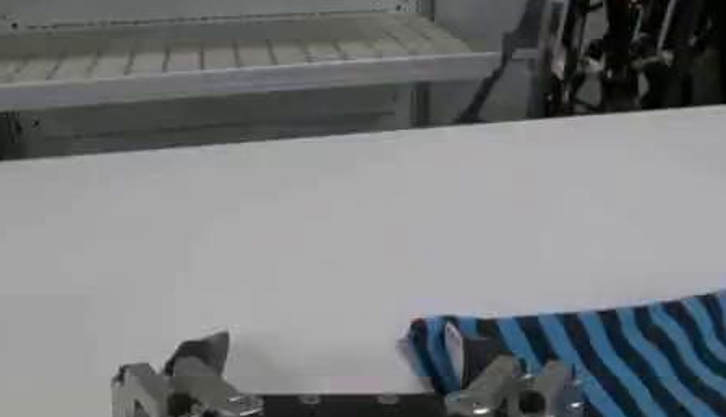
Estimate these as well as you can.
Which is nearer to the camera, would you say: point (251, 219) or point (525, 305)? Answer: Point (525, 305)
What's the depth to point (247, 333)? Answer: ~23.2 centimeters
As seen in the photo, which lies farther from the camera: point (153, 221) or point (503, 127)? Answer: Point (503, 127)
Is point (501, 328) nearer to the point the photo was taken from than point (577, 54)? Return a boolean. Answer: True
